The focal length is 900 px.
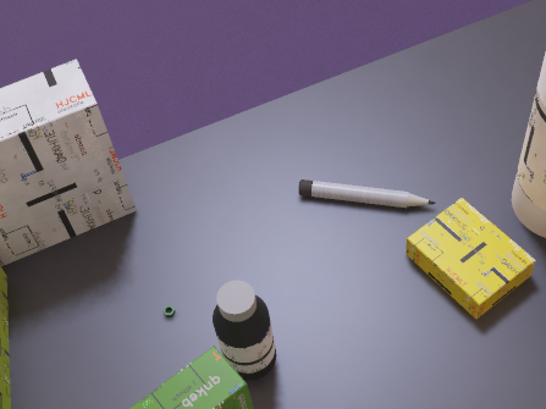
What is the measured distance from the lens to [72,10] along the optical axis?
244.8cm

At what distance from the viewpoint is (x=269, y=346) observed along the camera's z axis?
0.739 m

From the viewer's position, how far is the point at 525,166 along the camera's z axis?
30.89 inches

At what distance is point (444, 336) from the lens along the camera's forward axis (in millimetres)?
776

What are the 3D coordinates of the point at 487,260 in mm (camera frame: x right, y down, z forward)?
(187, 49, 783)

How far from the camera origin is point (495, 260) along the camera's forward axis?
0.783 metres

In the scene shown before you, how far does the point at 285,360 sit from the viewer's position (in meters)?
0.775

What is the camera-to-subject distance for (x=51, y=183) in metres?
0.799

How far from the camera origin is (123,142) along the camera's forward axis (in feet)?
7.101

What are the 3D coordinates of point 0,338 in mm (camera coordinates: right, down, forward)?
(-242, 119, 784)

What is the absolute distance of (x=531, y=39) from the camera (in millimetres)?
964

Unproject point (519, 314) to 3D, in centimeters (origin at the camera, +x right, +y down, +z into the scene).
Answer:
(21.4, 9.6, 78.2)
